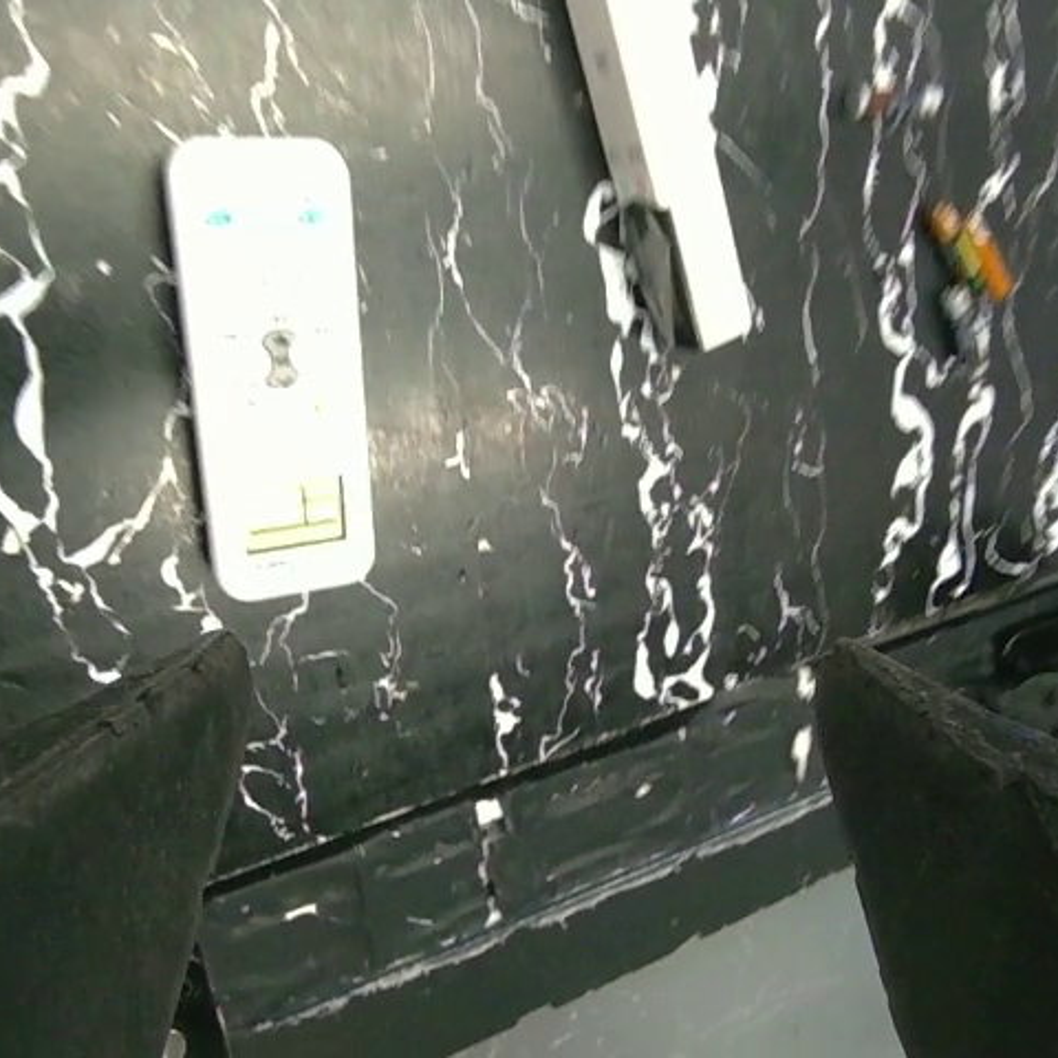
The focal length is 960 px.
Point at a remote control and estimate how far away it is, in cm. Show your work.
Pixel: (261, 192)
Edge pixels: (255, 140), (292, 594)
Size in pixels = √((292 - 255)² + (594 - 140)²) = 456 px
Real size ≈ 13.1 cm
Distance = focal length × real size / size in pixels = 960 × 13.1 / 456 = 27.6 cm
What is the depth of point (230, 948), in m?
0.345
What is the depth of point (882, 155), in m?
0.379
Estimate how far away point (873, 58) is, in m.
0.364
